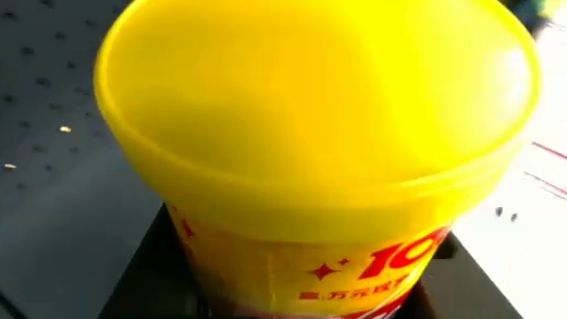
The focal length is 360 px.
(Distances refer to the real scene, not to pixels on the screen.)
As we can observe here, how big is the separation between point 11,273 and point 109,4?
0.708ft

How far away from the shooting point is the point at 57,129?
0.277 metres

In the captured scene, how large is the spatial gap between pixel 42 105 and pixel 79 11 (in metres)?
0.075

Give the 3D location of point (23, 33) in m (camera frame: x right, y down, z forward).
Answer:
(-0.171, -0.083, 0.226)

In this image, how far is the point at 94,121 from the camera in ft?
0.999

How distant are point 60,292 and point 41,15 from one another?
0.634 ft

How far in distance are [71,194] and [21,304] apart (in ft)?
0.303

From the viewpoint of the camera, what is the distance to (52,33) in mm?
243

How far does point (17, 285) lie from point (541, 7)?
470mm

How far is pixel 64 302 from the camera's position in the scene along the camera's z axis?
0.243 meters

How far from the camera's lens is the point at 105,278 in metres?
0.257

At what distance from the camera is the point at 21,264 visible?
0.836ft

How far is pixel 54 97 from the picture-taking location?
0.265 m

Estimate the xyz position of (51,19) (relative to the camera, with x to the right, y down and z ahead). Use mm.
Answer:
(-160, -97, 238)

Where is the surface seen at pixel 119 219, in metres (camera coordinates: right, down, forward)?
(-0.136, 0.050, 0.288)

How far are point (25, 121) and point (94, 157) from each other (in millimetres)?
72

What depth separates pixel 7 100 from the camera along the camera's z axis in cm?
23.7

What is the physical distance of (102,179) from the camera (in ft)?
1.015
